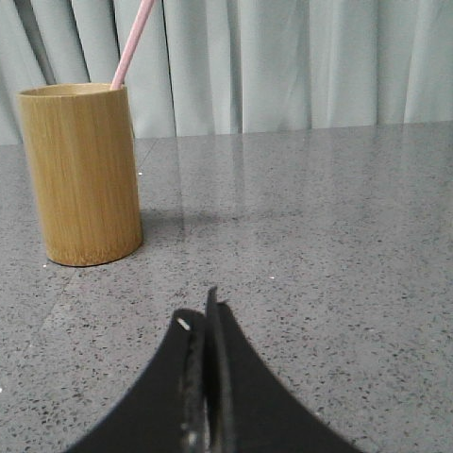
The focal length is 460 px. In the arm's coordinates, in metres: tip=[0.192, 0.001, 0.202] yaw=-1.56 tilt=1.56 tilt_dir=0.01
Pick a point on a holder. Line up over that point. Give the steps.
Holder: at (81, 174)
Going straight down, the gripper lands: below the image
Gap right in the image ~ -0.087 m
Gap up in the image ~ 0.227 m
Image right, in the arm's axes = (cos(yaw), sin(yaw)) = (cos(-1.56), sin(-1.56)) = (0.011, -1.000)
Image up, in the arm's axes = (-sin(yaw), cos(yaw)) = (1.000, 0.011)
Move = gap right * image right + gap up * image up = -0.087 * (0.011, -1.000) + 0.227 * (1.000, 0.011) = (0.226, 0.089) m
Target = tip + move = (0.192, 0.001) + (0.226, 0.089) = (0.418, 0.090) m
Length of the move = sqrt(0.226**2 + 0.089**2) = 0.243 m
Lined up already (within 0.02 m)? 0.243 >= 0.02, so no
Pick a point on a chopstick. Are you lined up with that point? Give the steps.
Chopstick: at (131, 42)
Going straight down, the gripper lands: below the image
Gap right in the image ~ -0.041 m
Gap up in the image ~ 0.260 m
Image right, in the arm's axes = (cos(yaw), sin(yaw)) = (cos(-1.56), sin(-1.56)) = (0.011, -1.000)
Image up, in the arm's axes = (-sin(yaw), cos(yaw)) = (1.000, 0.011)
Move = gap right * image right + gap up * image up = -0.041 * (0.011, -1.000) + 0.260 * (1.000, 0.011) = (0.260, 0.044) m
Target = tip + move = (0.192, 0.001) + (0.260, 0.044) = (0.452, 0.045) m
Length of the move = sqrt(0.260**2 + 0.044**2) = 0.264 m
Lined up (within 0.02 m)? 0.264 >= 0.02, so no
